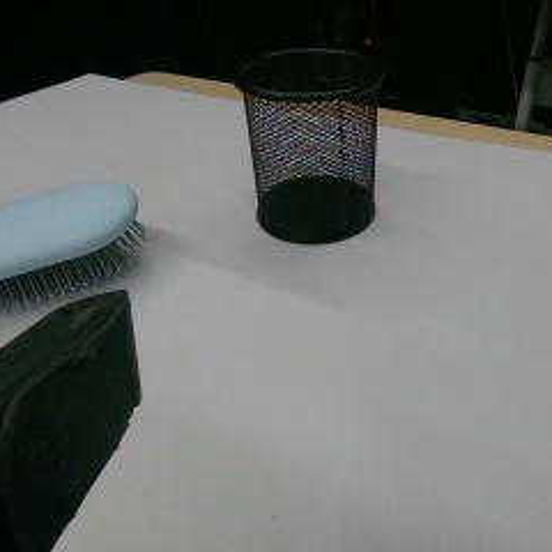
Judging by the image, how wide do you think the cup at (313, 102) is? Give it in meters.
I'd put it at 0.075 meters.

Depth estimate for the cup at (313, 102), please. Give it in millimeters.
The camera is 263 millimeters from the cup at (313, 102).

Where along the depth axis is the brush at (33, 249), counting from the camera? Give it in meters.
Depth: 0.269 meters.

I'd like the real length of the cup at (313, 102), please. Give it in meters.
Roughly 0.125 meters at its longest.

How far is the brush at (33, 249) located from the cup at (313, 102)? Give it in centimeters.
It's about 17.1 centimeters.

